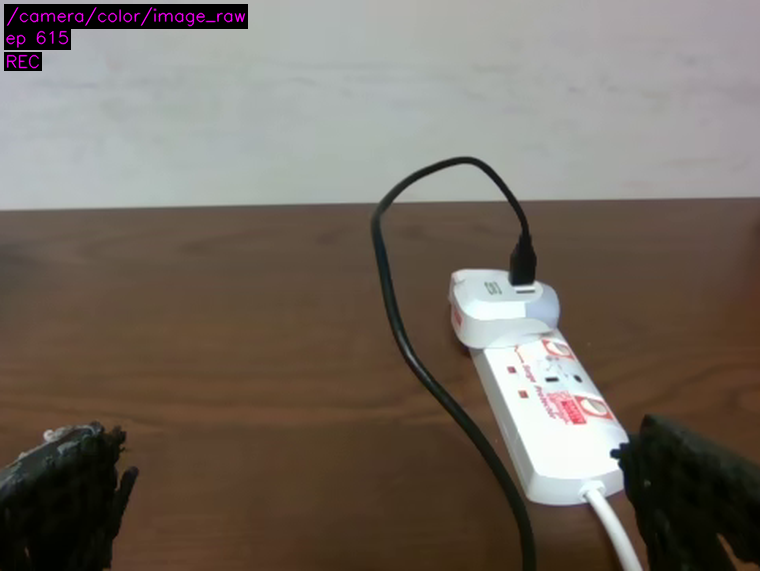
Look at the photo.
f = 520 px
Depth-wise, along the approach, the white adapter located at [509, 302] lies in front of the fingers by 9.2 in.
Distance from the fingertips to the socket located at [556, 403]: 9.5 in.
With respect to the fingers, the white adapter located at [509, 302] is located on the right.
